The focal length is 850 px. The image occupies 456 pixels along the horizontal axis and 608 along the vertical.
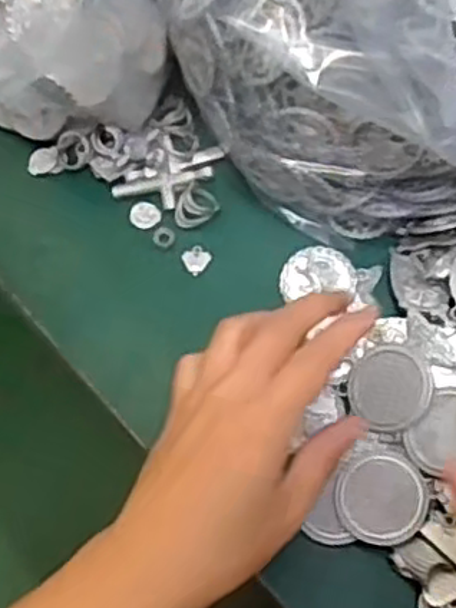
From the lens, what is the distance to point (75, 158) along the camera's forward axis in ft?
1.503

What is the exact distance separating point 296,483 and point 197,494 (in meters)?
0.042

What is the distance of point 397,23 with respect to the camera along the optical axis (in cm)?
35.1

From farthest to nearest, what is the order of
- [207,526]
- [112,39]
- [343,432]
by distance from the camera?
[112,39] > [343,432] > [207,526]

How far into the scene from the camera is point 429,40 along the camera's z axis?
348 millimetres

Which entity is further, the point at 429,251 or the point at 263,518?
the point at 429,251

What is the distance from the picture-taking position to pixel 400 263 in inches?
16.97

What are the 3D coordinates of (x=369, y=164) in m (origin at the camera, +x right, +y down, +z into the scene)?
(0.066, -0.065, 0.400)

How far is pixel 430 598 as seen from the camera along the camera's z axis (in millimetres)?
360

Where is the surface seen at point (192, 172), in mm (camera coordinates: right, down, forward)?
(-18, -69, 450)

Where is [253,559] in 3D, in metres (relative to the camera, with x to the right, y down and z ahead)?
(0.010, 0.098, 0.323)

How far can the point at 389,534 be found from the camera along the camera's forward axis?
37.1 centimetres

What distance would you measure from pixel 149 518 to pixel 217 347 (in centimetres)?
7.8

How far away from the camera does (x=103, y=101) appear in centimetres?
42.2

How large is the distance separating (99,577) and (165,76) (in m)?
0.256

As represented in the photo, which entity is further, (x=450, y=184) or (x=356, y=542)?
(x=450, y=184)

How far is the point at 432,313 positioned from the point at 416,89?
0.364 ft

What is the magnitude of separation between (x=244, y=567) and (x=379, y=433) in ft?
0.328

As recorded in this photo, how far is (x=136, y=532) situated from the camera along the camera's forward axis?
32.6cm

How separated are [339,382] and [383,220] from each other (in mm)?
90

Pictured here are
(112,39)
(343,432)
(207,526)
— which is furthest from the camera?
(112,39)

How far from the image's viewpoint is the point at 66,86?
42.1 cm

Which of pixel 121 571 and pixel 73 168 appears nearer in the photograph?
pixel 121 571
